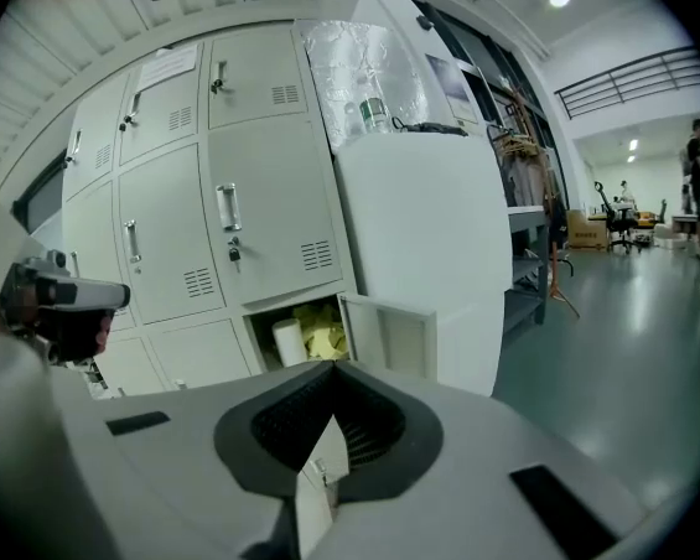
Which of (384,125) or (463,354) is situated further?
(463,354)

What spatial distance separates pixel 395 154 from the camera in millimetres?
390

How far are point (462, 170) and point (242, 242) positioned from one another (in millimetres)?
600

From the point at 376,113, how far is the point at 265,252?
44.7 cm

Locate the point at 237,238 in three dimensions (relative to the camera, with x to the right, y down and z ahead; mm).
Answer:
(-246, -90, 362)

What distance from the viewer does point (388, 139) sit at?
0.379 metres

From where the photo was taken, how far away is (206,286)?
1.225 ft

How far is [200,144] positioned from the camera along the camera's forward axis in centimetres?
31.2

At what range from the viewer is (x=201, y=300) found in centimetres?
37.3

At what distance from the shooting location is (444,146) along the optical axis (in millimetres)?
410

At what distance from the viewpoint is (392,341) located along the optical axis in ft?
1.166

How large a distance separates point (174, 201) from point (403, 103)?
0.749 m

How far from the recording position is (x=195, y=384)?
0.386 metres

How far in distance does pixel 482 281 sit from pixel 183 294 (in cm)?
82.3

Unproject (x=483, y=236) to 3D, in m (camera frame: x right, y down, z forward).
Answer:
(0.398, -0.126, 0.484)

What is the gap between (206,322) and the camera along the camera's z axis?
38.3cm

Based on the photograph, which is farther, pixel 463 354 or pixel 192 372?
pixel 463 354

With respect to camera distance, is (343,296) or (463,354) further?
(463,354)

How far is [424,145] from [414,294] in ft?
1.262

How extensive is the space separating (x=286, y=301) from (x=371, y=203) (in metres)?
0.303

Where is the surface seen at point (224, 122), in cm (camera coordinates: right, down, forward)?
(-30.9, -39.6, 32.0)
